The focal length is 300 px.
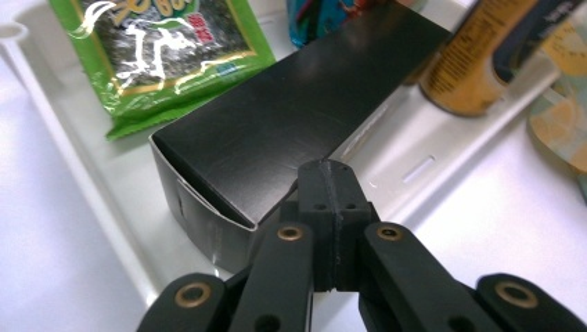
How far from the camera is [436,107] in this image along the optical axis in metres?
0.230

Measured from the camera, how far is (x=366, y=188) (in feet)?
0.573

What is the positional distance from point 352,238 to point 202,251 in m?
0.084

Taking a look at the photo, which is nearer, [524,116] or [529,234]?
[529,234]

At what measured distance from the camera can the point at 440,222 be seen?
0.569 feet

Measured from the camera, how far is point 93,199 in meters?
0.109

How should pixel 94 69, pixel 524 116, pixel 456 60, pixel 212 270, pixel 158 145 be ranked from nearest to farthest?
pixel 158 145 < pixel 212 270 < pixel 94 69 < pixel 456 60 < pixel 524 116

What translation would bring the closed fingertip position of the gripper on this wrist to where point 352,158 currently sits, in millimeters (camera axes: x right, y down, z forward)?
(26, -11, 72)

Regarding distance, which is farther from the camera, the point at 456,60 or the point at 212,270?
the point at 456,60

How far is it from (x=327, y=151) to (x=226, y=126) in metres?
0.036

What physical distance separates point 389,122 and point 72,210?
7.57 inches

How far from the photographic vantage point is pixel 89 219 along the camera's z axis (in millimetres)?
137

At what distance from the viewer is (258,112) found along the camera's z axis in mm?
110

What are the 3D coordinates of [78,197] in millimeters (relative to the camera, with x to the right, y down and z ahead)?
(-102, 15, 142)

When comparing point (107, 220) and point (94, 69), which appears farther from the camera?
point (94, 69)

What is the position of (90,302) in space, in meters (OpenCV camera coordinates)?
(-0.081, 0.055, 0.120)

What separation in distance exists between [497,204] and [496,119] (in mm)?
80

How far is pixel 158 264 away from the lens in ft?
0.431

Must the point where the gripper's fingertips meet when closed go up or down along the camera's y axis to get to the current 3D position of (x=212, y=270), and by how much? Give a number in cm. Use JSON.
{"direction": "down", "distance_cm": 3.9}

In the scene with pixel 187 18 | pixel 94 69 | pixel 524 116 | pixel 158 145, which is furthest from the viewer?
pixel 524 116

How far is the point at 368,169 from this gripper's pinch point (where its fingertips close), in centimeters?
8.0

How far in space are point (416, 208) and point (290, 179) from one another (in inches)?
4.38

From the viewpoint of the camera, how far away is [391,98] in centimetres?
16.0

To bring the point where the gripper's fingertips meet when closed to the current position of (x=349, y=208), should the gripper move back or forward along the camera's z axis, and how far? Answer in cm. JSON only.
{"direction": "back", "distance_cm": 3.4}

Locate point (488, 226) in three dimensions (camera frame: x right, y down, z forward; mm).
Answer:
(117, 36, 178)

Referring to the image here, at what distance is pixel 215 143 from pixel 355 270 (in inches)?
2.22

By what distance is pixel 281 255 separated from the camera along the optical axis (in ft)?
0.209
